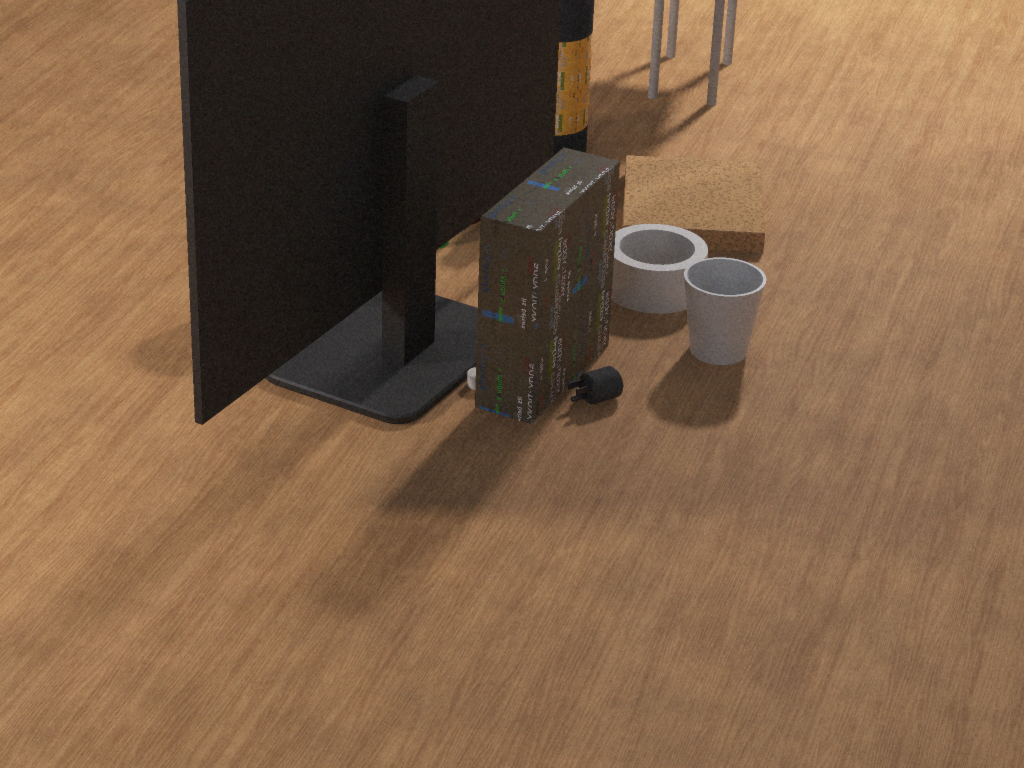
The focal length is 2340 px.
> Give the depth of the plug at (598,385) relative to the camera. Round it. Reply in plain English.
The camera is 2.2 m from the plug at (598,385).
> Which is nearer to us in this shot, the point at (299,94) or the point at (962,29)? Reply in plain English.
The point at (299,94) is in front.
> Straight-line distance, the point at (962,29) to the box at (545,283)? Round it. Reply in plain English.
I get 1.1 m.
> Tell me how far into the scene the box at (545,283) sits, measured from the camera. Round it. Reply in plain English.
Depth: 2.1 m.
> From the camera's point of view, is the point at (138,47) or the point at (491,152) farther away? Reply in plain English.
It would be the point at (138,47).
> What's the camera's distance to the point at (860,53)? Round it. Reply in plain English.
Around 2.9 m.
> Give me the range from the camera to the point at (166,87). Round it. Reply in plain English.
Approximately 2.8 m.
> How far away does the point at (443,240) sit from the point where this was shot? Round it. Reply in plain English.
Its depth is about 2.3 m.
